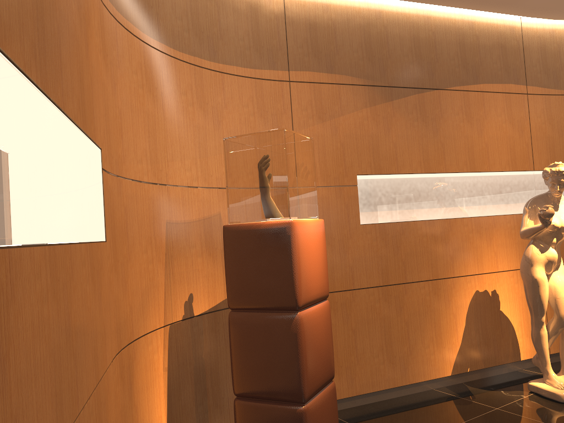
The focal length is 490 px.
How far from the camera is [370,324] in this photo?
3938mm

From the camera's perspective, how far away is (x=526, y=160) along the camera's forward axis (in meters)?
4.66

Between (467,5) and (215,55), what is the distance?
7.80 feet

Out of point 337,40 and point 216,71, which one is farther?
point 337,40

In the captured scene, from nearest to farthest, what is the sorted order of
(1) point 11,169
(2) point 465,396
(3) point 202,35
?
(1) point 11,169 < (3) point 202,35 < (2) point 465,396

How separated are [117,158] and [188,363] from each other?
1.37 meters

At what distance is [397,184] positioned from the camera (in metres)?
4.12

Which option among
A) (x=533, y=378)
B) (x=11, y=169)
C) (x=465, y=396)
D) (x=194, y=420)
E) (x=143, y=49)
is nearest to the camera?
(x=11, y=169)

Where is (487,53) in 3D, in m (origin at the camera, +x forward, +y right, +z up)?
(4.56, 1.92, 1.47)

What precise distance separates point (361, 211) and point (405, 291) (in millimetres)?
779

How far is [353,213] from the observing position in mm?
3942

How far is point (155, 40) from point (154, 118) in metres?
0.50

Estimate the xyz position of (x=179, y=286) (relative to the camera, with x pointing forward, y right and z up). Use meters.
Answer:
(3.00, -0.63, -0.46)

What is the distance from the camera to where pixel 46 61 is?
4.38 feet

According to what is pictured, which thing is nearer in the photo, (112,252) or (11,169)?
(11,169)

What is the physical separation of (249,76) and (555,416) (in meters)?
3.29

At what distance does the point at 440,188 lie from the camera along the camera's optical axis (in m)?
4.28

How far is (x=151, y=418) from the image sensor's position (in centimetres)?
262

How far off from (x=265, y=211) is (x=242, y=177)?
0.25 meters

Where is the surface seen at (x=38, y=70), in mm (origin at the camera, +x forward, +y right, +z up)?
(1253, -625, 361)

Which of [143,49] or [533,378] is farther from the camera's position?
[533,378]

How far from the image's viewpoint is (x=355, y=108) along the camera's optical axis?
13.2 feet

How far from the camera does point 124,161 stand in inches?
99.1
